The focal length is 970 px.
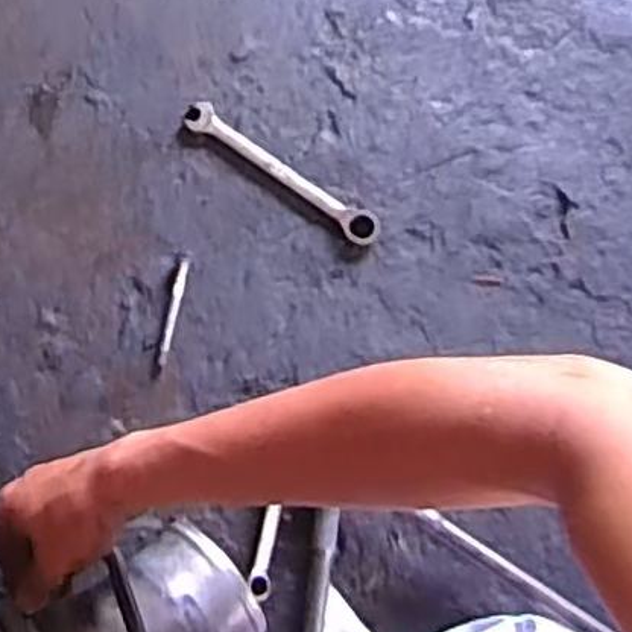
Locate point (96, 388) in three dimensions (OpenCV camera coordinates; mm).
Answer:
(-161, 53, 698)

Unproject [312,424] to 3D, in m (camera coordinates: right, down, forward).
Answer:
(-0.003, 0.053, 0.488)

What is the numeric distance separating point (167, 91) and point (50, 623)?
0.406 metres

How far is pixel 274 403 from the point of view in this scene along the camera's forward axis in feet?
1.630

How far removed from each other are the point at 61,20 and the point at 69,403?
31.2 cm

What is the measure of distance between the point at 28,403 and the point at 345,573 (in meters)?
0.254

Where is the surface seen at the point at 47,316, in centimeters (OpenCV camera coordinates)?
(-20.0, 0.1, 70.5)

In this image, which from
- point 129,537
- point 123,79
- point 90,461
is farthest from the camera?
point 123,79

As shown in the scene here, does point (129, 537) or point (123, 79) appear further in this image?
point (123, 79)

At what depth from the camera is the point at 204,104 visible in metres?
0.756

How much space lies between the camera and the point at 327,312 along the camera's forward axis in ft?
2.409

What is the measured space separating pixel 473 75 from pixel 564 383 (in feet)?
1.384

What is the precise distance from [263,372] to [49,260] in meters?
0.182

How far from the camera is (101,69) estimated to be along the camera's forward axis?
75.2 cm

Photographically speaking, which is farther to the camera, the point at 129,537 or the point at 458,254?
the point at 458,254

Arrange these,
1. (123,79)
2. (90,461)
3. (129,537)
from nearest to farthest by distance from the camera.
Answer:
1. (90,461)
2. (129,537)
3. (123,79)

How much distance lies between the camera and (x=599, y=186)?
78.4 centimetres

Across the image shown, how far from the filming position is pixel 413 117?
2.554 ft

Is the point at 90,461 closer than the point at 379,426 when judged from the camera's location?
No

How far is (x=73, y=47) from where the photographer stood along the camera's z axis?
75.2cm

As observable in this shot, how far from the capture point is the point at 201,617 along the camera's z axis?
1.926 ft

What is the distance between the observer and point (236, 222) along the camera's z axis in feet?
2.430

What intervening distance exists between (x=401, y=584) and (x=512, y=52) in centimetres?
42.2
